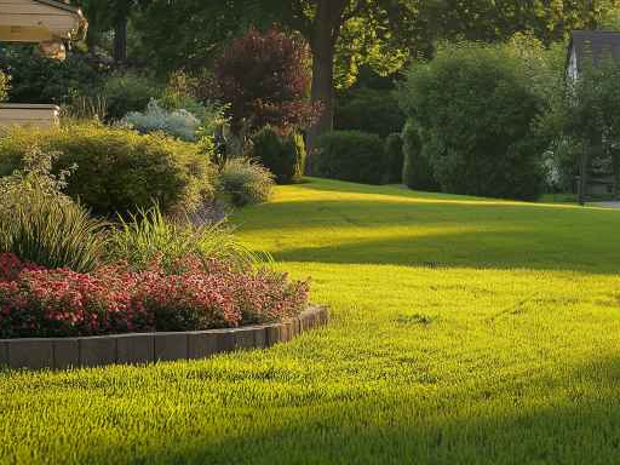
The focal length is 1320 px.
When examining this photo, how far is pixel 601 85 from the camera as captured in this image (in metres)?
34.6

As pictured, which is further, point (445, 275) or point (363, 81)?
point (363, 81)

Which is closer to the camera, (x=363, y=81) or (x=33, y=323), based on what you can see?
(x=33, y=323)

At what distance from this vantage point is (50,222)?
9410mm

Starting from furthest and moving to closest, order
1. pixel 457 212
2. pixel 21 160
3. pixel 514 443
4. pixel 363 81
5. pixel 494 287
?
pixel 363 81 → pixel 457 212 → pixel 21 160 → pixel 494 287 → pixel 514 443

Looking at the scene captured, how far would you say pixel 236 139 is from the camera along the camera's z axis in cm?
2939

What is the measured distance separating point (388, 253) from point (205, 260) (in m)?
5.51

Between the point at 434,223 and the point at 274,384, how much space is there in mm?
13016

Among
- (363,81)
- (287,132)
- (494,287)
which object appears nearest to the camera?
(494,287)

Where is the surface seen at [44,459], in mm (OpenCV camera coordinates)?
(-923, 792, 4707)

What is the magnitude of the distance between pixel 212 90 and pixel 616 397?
26817mm

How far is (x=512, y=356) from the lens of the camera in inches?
280

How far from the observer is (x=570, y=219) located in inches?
793

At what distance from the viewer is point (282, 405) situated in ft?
18.9

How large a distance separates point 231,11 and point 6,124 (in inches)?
893

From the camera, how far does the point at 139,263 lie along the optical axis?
933cm

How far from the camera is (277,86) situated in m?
31.5

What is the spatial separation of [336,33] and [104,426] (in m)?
40.1

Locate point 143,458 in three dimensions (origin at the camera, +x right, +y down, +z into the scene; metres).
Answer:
(-0.58, 0.79, 4.71)

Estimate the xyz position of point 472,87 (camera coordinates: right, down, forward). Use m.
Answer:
(4.45, -3.96, 35.72)

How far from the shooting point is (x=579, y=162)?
3648 cm

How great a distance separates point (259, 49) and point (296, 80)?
1144mm

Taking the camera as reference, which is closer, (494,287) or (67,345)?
(67,345)
